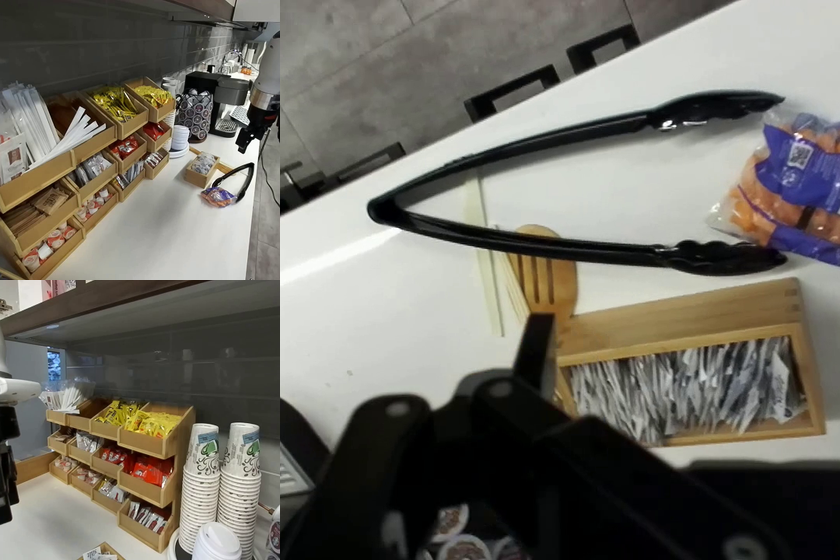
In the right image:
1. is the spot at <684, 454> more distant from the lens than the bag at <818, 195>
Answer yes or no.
Yes.
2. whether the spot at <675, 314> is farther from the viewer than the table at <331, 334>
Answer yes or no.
No.
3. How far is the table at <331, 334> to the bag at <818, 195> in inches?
Roughly 17.5 inches in a straight line.
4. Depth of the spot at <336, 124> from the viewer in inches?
58.2 inches from the camera.
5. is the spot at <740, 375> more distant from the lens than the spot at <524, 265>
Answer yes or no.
No.
